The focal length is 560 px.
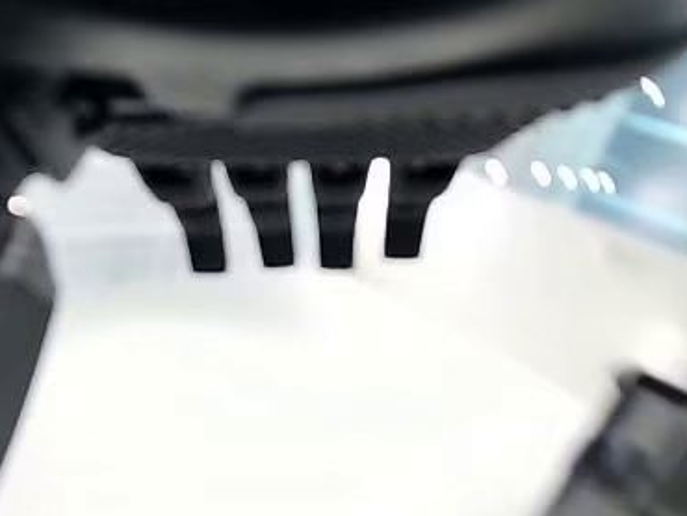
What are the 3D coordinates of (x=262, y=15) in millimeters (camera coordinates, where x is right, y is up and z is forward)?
(-8, 23, 55)

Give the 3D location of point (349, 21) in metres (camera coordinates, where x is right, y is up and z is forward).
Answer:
(0.001, 0.023, 0.056)

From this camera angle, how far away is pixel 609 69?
6.5 cm

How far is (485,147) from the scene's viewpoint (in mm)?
84

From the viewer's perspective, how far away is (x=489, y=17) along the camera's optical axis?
0.058 meters

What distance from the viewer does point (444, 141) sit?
0.078 m

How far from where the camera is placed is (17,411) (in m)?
0.082

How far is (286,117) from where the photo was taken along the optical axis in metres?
0.067

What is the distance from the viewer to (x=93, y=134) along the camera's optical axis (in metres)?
0.069

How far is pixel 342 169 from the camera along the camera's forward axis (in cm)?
11.9

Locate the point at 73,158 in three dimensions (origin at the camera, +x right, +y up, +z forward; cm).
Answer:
(-3.4, 1.3, 7.0)

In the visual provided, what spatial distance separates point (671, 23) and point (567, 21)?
1.2 centimetres

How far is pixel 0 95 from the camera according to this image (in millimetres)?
60
